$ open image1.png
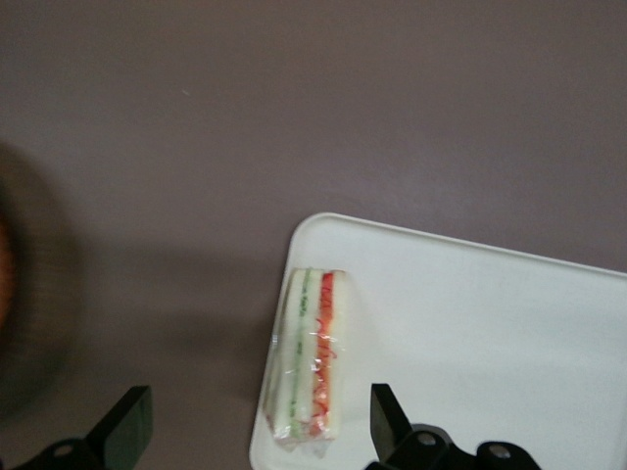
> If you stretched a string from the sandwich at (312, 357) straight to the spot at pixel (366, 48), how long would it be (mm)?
289 mm
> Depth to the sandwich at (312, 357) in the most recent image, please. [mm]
310 mm
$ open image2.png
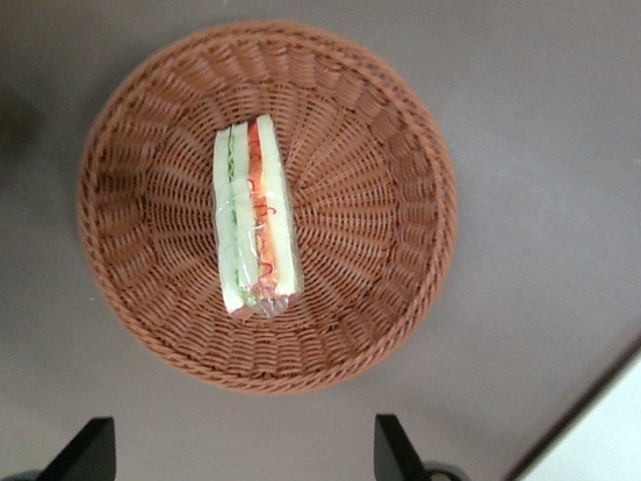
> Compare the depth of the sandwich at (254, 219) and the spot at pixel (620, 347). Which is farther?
the spot at pixel (620, 347)
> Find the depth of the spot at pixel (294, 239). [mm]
329 mm
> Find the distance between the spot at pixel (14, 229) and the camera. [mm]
396 mm
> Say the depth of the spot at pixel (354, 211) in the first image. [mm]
363 mm
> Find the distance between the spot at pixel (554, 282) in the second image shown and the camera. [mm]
420 mm
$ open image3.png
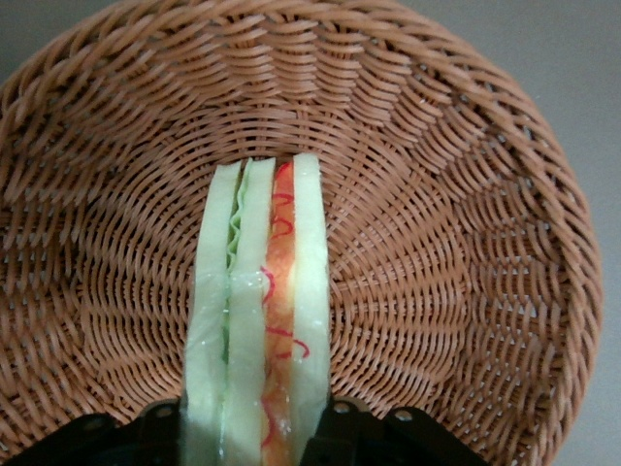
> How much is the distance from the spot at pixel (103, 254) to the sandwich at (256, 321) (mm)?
115 mm
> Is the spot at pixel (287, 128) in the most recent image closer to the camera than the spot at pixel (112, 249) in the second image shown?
yes
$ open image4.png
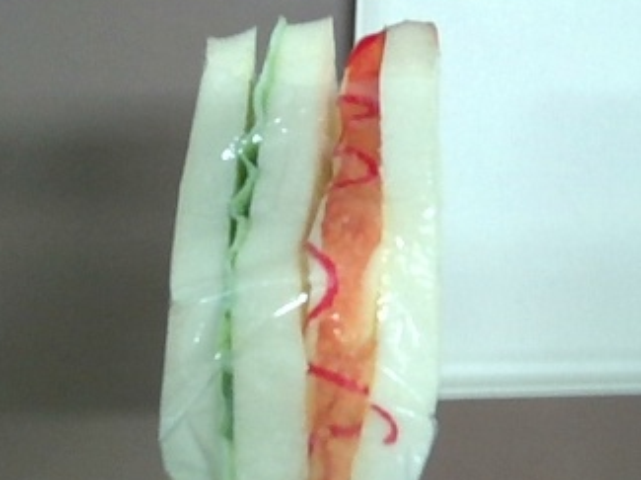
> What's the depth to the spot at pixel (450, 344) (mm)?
393 mm
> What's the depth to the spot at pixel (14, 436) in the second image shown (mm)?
442 mm
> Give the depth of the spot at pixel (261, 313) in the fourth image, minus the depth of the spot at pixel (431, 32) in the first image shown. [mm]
-220 mm
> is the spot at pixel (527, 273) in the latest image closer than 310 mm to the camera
no
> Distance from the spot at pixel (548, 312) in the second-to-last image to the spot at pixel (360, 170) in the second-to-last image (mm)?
112 mm
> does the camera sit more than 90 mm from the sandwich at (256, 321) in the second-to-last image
yes
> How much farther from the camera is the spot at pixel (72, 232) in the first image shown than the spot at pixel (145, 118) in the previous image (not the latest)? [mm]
176 mm
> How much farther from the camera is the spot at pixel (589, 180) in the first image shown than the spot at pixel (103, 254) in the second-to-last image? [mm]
172 mm
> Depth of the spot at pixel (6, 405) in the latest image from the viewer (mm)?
391 mm
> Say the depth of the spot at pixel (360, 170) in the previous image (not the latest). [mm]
192 mm
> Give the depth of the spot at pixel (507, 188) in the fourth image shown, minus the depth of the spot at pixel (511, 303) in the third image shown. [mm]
185 mm
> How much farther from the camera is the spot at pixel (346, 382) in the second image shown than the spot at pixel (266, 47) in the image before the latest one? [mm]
281 mm
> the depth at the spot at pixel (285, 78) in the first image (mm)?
359 mm
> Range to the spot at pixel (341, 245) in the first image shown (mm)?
361 mm
